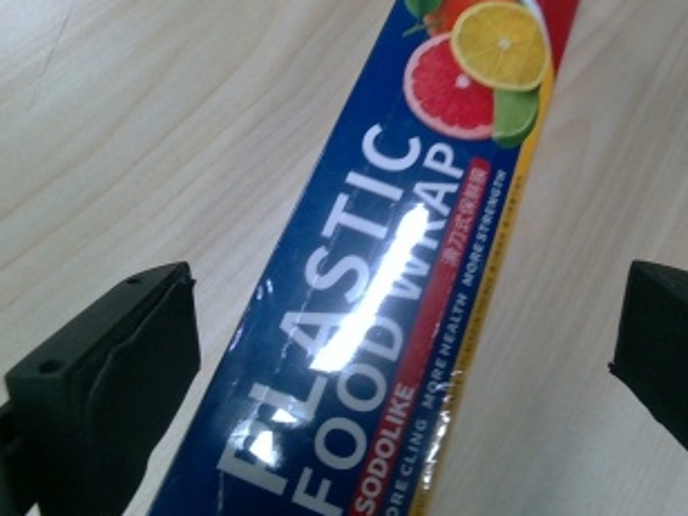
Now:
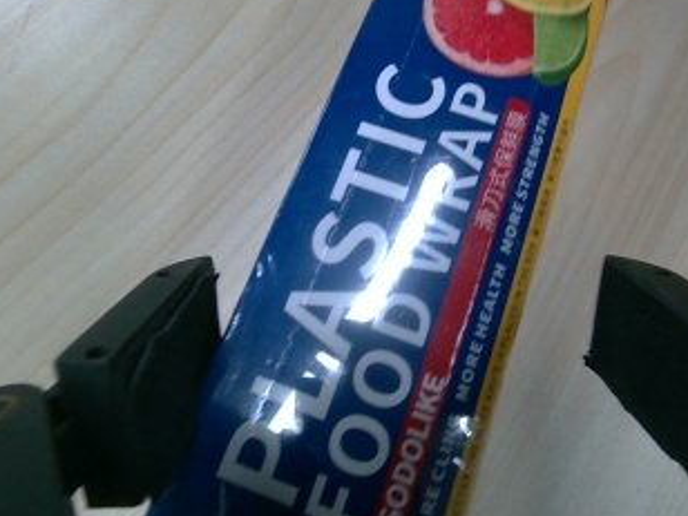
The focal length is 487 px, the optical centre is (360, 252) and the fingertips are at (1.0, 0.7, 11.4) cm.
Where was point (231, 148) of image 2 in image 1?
[230, 185]
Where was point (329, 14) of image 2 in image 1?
[322, 72]
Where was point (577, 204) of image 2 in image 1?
[535, 247]
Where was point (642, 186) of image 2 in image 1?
[591, 233]
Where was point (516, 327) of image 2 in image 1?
[474, 348]
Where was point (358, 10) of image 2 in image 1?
[348, 71]
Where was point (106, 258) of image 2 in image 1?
[110, 280]
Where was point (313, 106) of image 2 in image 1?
[306, 151]
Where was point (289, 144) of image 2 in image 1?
[282, 184]
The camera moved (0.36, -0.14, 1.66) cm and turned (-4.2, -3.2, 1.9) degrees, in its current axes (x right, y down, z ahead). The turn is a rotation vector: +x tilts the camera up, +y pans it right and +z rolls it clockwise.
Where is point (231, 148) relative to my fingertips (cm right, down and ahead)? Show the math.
Same point in image 1: (230, 185)
Lens distortion: small
Without the rotation = (230, 185) rotated by (4.2, 3.2, -1.9) degrees = (255, 153)
Shift in x = 255 - 231 = 24 px
Pixels from centre = 255 - 360 = -105 px
Depth = (focal length * move right - pixels from centre * move ahead) / shift = (487 * 0.36 - (-105) * 1.66) / 24 = (175.32 - (-174.3)) / 24 = 349.62 / 24 = 14.6 cm
Right of the camera = (x - centre x) * depth / focal length = (231 - 360) * 14.6 / 487 = -3.9 cm
Down from the camera = (y - centre y) * depth / focal length = (148 - 252) * 14.6 / 487 = -3.1 cm
From the fingertips = (right, down, depth) - fingertips = (-3.9, -3.1, 14.6) - (1.0, 0.7, 11.4) = (-4.9, -3.8, 3.2) cm
Would the fingertips close on that exact spot? no
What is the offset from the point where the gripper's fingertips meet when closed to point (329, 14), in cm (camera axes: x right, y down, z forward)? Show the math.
Same point in image 1: (322, 72)
Lens distortion: small
Without the rotation = (322, 72) rotated by (4.2, 3.2, -1.9) degrees = (342, 32)
Shift in y = 32 - 14 = 18 px
Pixels from centre = 32 - 252 = -220 px
Depth = (focal length * move down - pixels from centre * move ahead) / shift = (487 * (-0.14) - (-220) * 1.66) / 18 = (-68.18 - (-365.2)) / 18 = 297.02 / 18 = 16.5 cm
Right of the camera = (x - centre x) * depth / focal length = (329 - 360) * 16.5 / 487 = -1.1 cm
Down from the camera = (y - centre y) * depth / focal length = (14 - 252) * 16.5 / 487 = -8.1 cm
From the fingertips = (right, down, depth) - fingertips = (-1.1, -8.1, 16.5) - (1.0, 0.7, 11.4) = (-2.1, -8.8, 5.1) cm
Would the fingertips close on that exact spot? no
